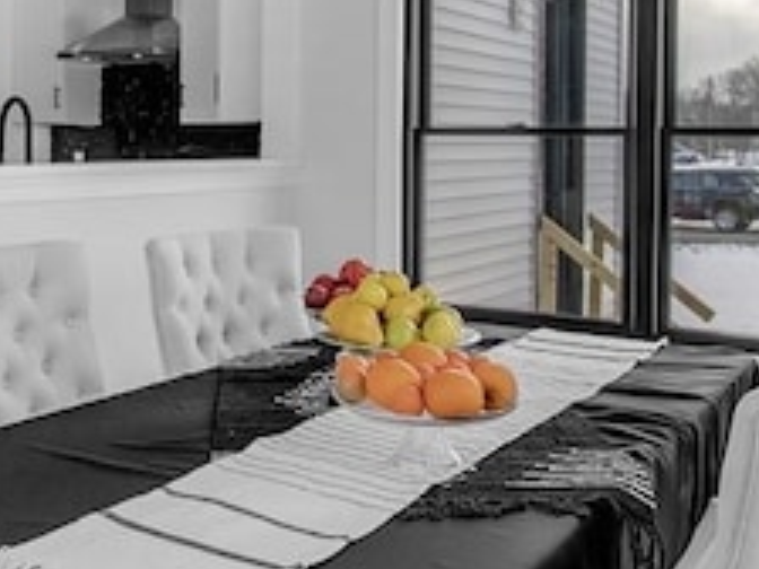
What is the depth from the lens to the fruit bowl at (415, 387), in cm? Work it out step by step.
Opposite edges: (333, 374), (519, 389)
True size across the line of sight: about 28.0 cm
Size in pixels = sqrt((519 - 333)^2 + (389 - 374)^2) = 187 px
Focal length: about 1090 px
Distance from the camera = focal length * true size / size in pixels = 1090 * 28.0 / 187 = 163.2 cm
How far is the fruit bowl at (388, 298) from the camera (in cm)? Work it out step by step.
Opposite edges: (305, 287), (473, 340)
True size across the line of sight: about 31.7 cm
Size in pixels = sqrt((473 - 305)^2 + (340 - 287)^2) = 176 px
Distance from the camera = focal length * true size / size in pixels = 1090 * 31.7 / 176 = 196.3 cm
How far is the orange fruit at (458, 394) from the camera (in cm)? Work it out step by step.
Opposite edges: (422, 394), (485, 394)
True size across the line of sight: about 9.2 cm
Size in pixels = 485 - 422 = 63 px
Distance from the camera = focal length * true size / size in pixels = 1090 * 9.2 / 63 = 159.2 cm
